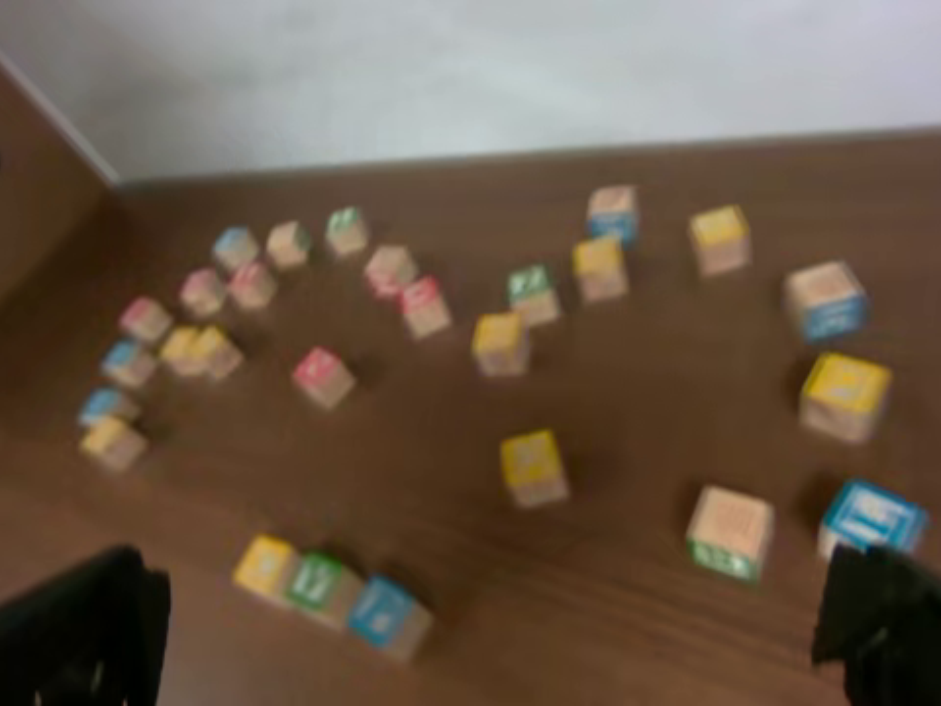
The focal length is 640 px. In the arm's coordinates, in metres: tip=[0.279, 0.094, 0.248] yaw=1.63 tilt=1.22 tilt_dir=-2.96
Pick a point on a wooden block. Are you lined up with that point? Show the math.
Wooden block: at (730, 528)
Going straight down, the gripper lands: below the picture
Gap right in the picture ≈ 0.060 m
Gap up in the picture ≈ 0.112 m
Picture right, in the arm's axes = (cos(yaw), sin(yaw)) = (cos(1.63), sin(1.63)) = (-0.059, 0.998)
Picture up, in the arm's axes = (-sin(yaw), cos(yaw)) = (-0.998, -0.059)
Move = gap right * picture right + gap up * picture up = 0.060 * (-0.059, 0.998) + 0.112 * (-0.998, -0.059) = (-0.115, 0.053) m
New position = tip + move = (0.279, 0.094) + (-0.115, 0.053) = (0.164, 0.147) m
Distance to move = sqrt((-0.115)^2 + 0.053^2) = 0.127 m
Lined up (within 0.02 m)? 0.127 >= 0.02, so no
